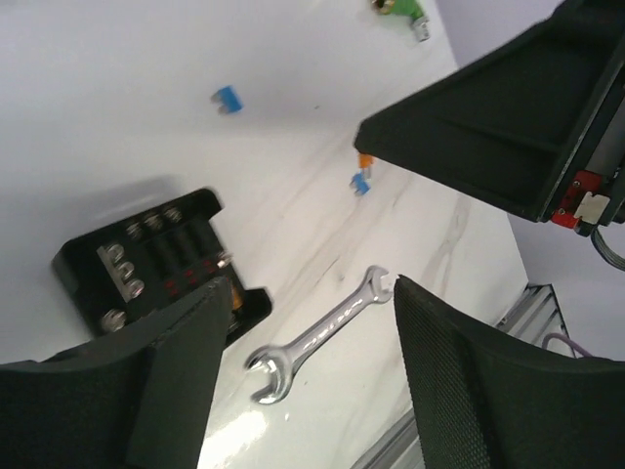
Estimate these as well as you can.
Measured from the camera, the farther of the spot at x=187, y=349 and the fuse box seen at x=146, y=263 is the fuse box seen at x=146, y=263.
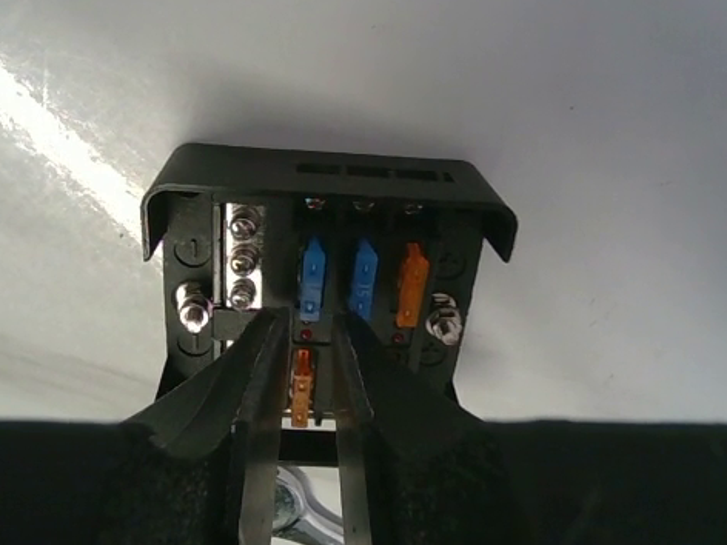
Measured from the camera, the farther of the spot at x=478, y=504 and the lone orange fuse seen at x=302, y=391 is the lone orange fuse seen at x=302, y=391.
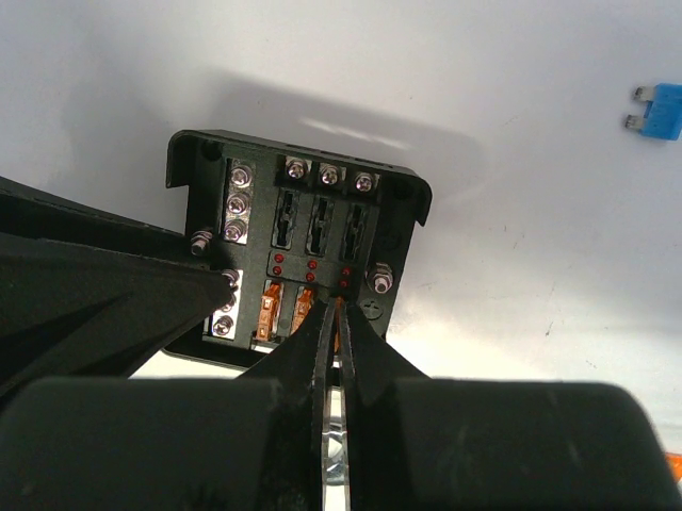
Measured from the camera, the farther of the fuse box seen at x=304, y=250 and the spot at x=423, y=345 is the spot at x=423, y=345.
